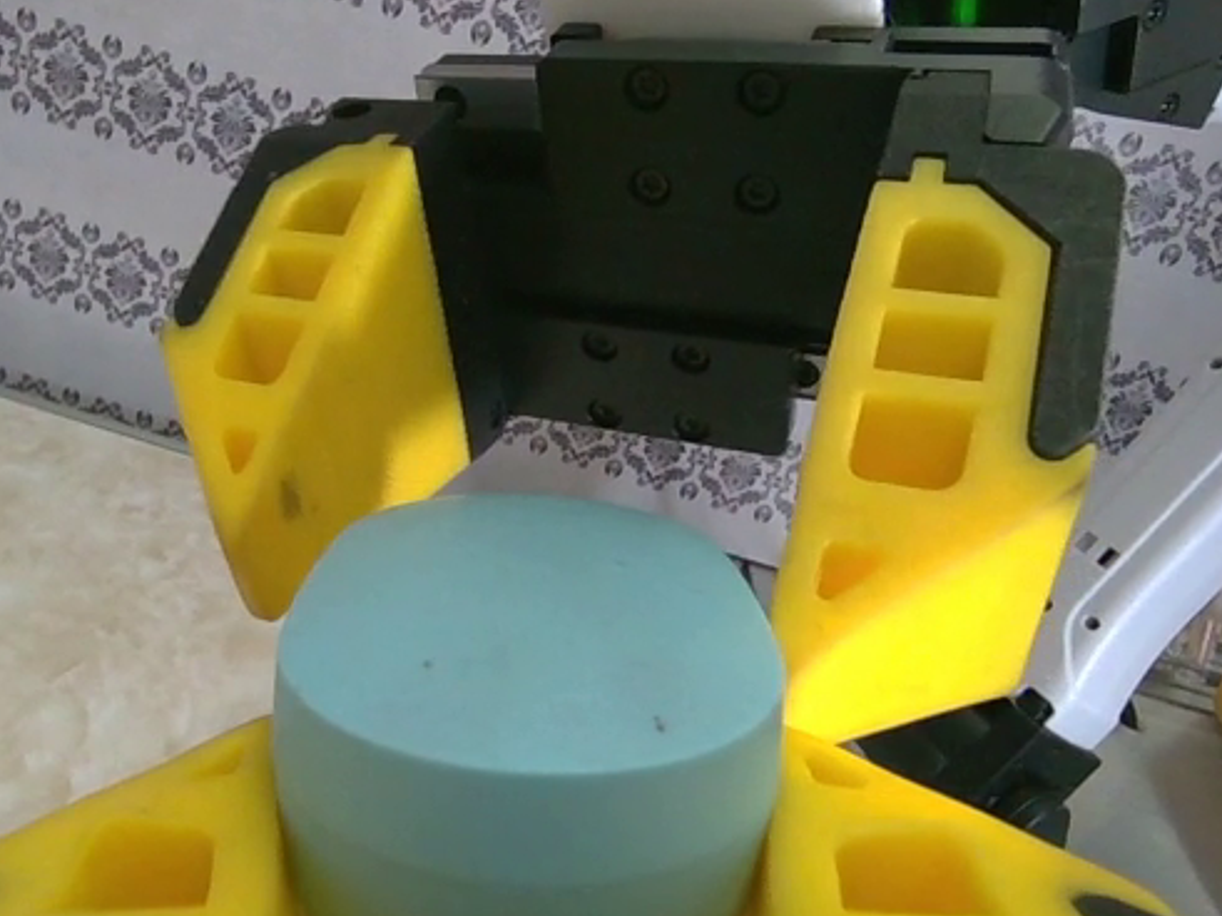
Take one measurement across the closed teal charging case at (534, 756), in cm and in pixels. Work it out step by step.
Physical span ≈ 3.5 cm
Edges: (275, 756), (777, 756)
Span in pixels = 777 − 275 = 502 px
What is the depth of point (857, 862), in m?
0.068
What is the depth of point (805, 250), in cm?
14.5
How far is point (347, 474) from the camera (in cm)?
13.0
